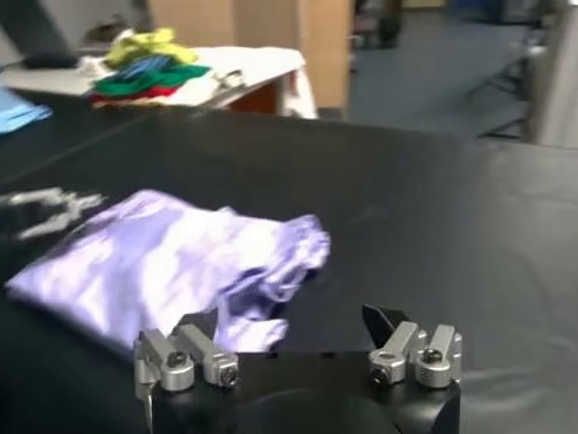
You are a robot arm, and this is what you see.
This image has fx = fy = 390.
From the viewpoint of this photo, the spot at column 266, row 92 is 142.8 cm away.
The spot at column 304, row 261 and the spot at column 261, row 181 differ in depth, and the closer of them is the spot at column 304, row 261.
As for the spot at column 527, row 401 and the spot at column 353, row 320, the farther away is the spot at column 353, row 320.
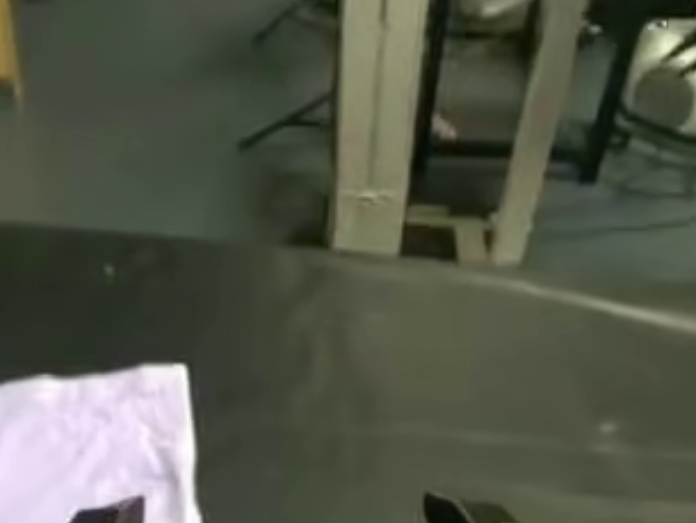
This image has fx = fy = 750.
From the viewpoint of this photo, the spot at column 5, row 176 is 215.2 cm away.
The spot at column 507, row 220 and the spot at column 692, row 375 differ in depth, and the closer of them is the spot at column 692, row 375.
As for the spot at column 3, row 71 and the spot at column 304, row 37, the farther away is the spot at column 304, row 37.
